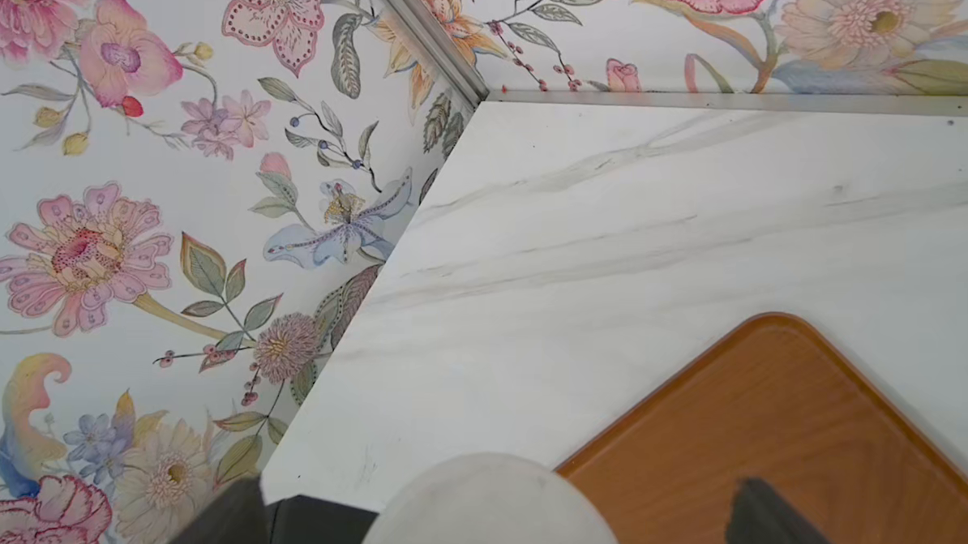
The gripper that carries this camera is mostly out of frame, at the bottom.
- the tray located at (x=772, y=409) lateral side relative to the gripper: Right.
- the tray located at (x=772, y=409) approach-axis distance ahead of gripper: 23.3 centimeters.
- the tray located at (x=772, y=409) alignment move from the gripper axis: 19.8 centimeters right; 21.1 centimeters down.
